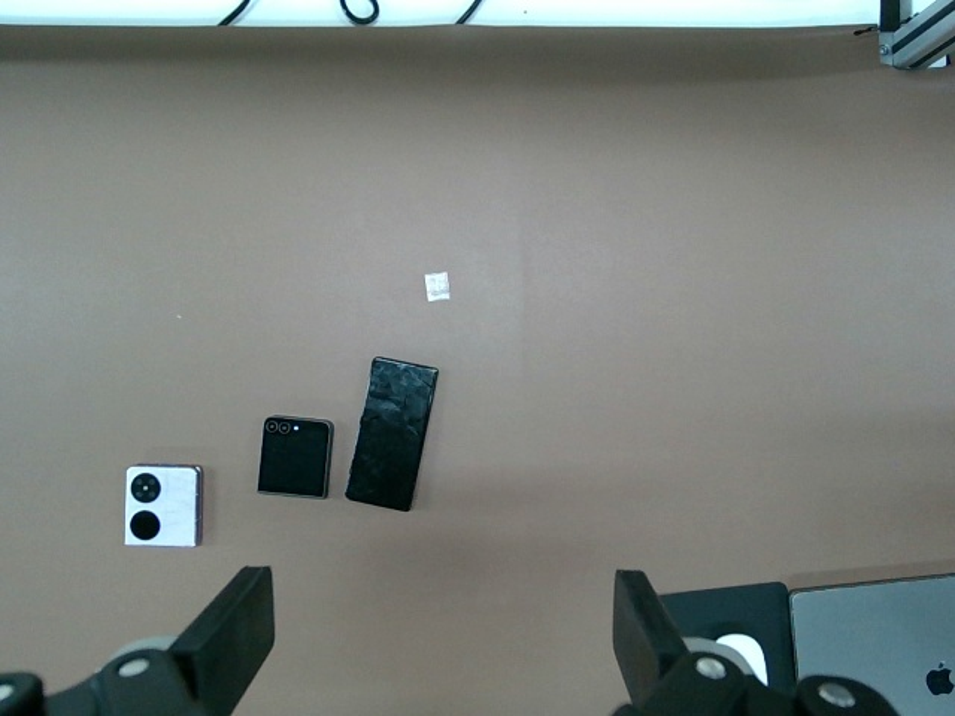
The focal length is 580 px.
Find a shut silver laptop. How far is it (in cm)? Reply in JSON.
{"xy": [881, 643], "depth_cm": 63.5}
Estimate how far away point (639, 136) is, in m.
0.627
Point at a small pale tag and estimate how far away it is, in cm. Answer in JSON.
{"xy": [436, 288], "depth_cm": 62.8}
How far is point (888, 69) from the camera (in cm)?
63.0
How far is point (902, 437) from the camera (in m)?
0.639
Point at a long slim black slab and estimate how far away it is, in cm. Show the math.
Pixel: (391, 433)
Edge pixels: (377, 504), (406, 362)
Size in pixels = √((406 − 377)² + (504 − 362)²) = 145 px
True size ≈ 15.6 cm
Distance from the camera = focal length × true size / size in pixels = 580 × 15.6 / 145 = 62.4 cm
